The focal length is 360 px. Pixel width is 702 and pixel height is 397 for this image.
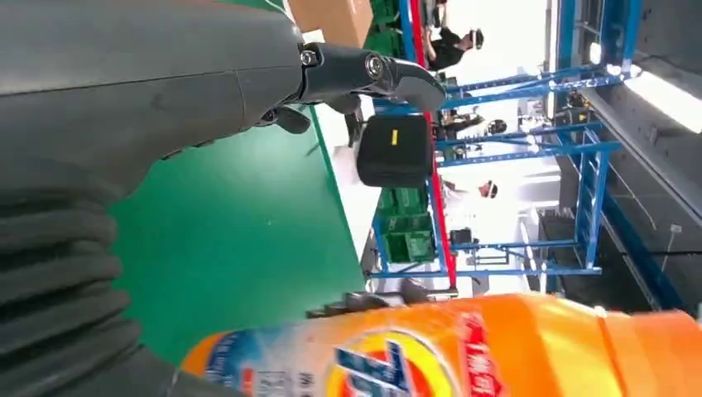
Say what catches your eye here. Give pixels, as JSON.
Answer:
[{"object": "labelled bottle", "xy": [464, 351]}]

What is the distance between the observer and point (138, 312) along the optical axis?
0.332m
